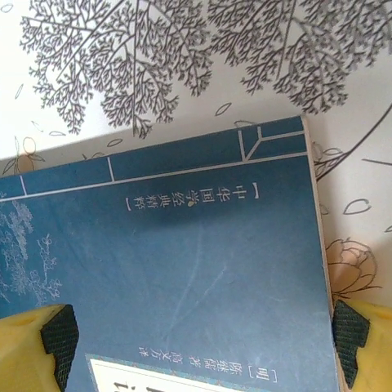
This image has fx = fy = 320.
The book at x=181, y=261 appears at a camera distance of 4in.
